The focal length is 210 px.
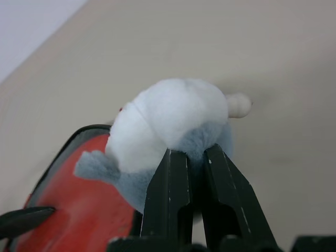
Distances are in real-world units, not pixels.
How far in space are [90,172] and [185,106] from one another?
0.058m

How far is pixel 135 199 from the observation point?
98mm

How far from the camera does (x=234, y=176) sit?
6.8 cm

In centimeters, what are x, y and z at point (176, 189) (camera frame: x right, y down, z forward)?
(0.3, 1.9, 6.3)

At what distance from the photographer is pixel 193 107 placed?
0.081 meters

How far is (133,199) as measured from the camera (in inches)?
3.90

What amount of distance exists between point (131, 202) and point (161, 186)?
0.043m

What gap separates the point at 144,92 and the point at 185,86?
24 millimetres

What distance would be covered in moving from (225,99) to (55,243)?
187 mm

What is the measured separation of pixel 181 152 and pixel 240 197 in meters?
0.026

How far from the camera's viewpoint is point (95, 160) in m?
0.101

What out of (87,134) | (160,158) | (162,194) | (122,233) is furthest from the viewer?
(87,134)

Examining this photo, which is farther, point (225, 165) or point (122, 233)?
point (122, 233)

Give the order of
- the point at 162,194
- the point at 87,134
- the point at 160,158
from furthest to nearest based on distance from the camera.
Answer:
the point at 87,134 > the point at 160,158 > the point at 162,194

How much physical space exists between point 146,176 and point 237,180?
0.041 metres

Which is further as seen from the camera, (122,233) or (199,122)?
(122,233)

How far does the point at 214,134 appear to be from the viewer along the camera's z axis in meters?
0.083

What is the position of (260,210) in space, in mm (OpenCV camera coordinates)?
(28, 25, 60)

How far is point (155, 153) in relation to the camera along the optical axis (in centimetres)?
9.1

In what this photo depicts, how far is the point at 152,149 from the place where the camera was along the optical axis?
9.2cm

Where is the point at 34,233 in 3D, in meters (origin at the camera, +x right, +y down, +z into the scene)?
(-0.125, 0.103, 0.196)

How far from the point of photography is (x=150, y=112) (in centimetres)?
9.1

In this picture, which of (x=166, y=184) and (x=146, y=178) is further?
(x=146, y=178)
